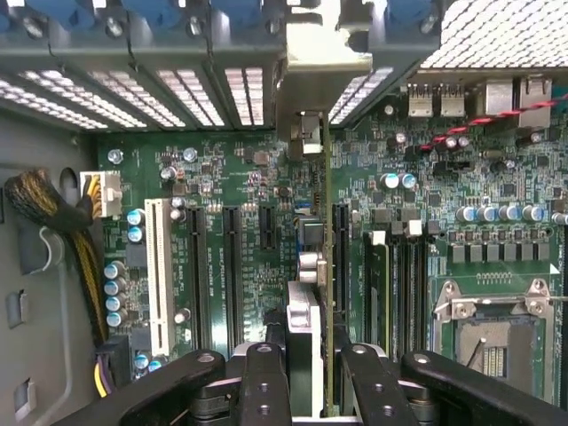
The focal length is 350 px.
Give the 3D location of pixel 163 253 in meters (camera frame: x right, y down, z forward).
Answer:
(-0.065, 0.020, 0.190)

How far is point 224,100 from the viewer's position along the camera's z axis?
13.9cm

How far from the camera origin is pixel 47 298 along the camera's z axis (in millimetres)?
161

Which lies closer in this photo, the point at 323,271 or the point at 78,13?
the point at 78,13

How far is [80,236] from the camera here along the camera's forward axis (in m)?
0.174

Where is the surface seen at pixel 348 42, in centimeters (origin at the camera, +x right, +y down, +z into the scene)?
(1.8, -4.7, 9.3)

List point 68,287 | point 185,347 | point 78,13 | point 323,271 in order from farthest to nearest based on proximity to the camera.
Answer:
1. point 185,347
2. point 68,287
3. point 323,271
4. point 78,13

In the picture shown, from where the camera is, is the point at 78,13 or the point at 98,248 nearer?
the point at 78,13

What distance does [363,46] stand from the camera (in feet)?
0.306

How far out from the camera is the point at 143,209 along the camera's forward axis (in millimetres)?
199

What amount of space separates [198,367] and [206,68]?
8.6cm

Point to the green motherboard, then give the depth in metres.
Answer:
(240, 178), 0.201 metres

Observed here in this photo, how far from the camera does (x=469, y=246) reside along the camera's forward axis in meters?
0.203

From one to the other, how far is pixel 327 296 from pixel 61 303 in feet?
0.443

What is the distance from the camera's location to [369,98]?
0.142 m

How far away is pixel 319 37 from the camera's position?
3.64 inches

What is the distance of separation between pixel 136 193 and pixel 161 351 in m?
0.090

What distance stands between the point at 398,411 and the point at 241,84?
0.105 meters

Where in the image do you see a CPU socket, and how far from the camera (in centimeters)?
[498,343], 21.0 centimeters

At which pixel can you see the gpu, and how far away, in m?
[307, 333], 0.119 m
